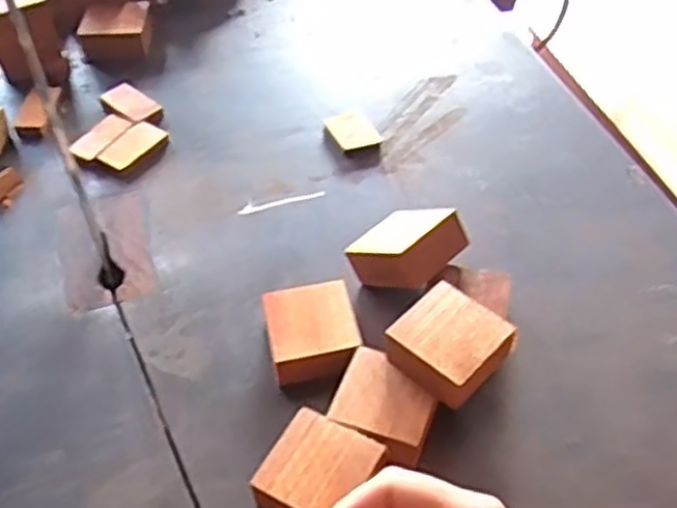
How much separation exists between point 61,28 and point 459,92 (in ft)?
1.261

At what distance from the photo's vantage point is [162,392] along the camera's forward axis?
48.9cm

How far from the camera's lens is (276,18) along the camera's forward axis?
789mm

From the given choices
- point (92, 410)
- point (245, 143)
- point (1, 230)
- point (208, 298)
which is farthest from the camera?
point (245, 143)

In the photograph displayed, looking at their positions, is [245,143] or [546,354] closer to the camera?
[546,354]

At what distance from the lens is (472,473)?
0.446m

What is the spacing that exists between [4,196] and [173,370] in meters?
0.228

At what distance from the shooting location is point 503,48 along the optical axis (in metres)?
0.738

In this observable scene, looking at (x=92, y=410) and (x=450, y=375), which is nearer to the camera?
(x=450, y=375)

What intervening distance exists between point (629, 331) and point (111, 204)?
1.294ft

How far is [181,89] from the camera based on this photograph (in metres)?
0.714

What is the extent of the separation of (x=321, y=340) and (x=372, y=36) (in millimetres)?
391

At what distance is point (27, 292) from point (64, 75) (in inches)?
10.62

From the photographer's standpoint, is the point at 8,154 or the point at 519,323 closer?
the point at 519,323

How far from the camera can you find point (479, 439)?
46.2cm

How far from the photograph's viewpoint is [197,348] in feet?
1.672

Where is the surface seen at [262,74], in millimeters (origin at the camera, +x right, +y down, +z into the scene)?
(-71, -170, 734)

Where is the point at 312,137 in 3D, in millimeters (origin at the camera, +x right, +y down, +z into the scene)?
(-22, -99, 656)

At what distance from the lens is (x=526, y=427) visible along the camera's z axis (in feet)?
1.516

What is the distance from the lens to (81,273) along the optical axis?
55.7 centimetres

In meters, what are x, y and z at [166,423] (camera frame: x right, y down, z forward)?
(-0.105, 0.104, 0.473)

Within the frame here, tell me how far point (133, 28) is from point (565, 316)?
1.545 ft

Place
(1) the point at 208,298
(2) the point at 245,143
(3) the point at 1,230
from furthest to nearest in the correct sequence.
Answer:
(2) the point at 245,143 → (3) the point at 1,230 → (1) the point at 208,298
